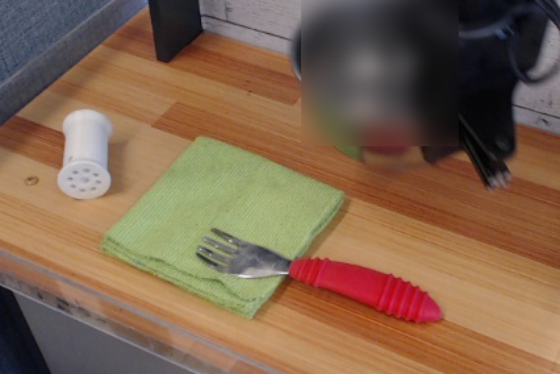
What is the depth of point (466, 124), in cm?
34.8
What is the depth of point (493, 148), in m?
0.338
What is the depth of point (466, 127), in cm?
36.5
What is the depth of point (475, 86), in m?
0.353
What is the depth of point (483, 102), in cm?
34.9
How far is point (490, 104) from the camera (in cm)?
34.8
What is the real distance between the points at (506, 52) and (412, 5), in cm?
5.8
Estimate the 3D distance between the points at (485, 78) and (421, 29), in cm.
4.0
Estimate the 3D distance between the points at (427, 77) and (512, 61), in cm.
3.7
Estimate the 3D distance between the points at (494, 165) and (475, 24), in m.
0.069
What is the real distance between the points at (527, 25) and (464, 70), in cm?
3.1
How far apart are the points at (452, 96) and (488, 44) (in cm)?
3.1
